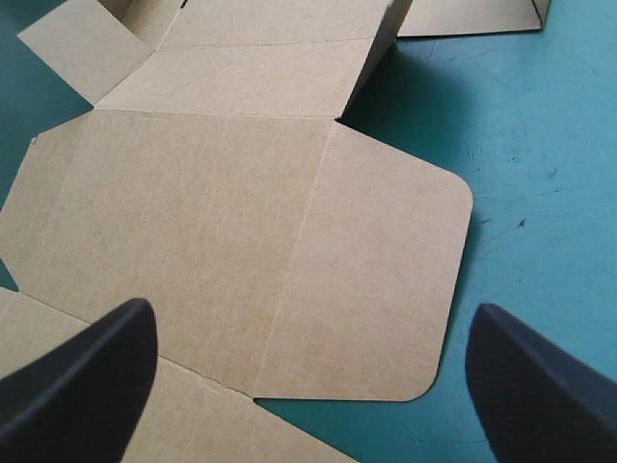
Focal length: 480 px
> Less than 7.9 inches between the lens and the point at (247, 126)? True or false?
false
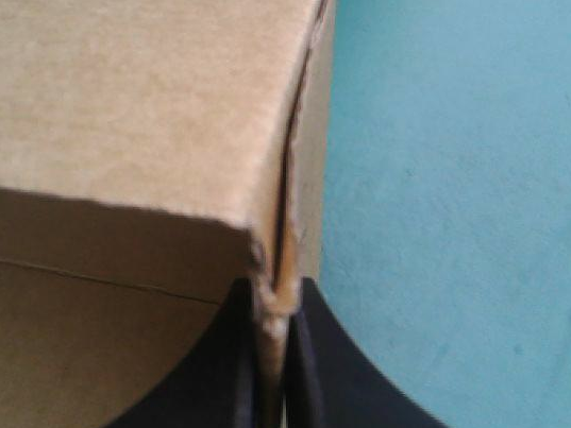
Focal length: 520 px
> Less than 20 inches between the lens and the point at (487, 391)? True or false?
true
